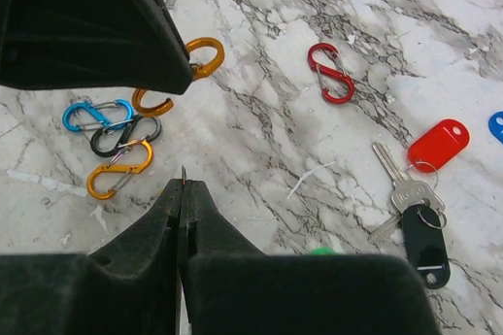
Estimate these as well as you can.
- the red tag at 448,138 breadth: 2 cm
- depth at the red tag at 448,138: 25 cm
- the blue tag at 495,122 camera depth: 25 cm
